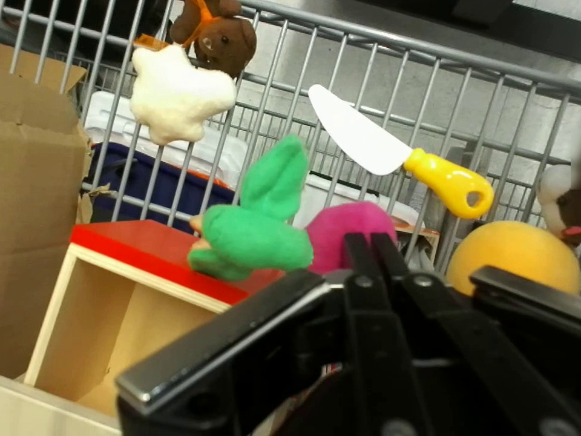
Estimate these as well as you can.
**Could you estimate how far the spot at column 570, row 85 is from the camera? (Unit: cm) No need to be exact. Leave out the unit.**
26

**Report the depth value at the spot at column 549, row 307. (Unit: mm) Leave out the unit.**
115

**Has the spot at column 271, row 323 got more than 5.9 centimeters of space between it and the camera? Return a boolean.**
True

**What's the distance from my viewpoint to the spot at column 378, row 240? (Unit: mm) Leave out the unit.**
160

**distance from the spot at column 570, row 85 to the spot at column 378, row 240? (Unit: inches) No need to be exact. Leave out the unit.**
8

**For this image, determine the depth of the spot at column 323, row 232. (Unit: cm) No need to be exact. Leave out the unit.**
18

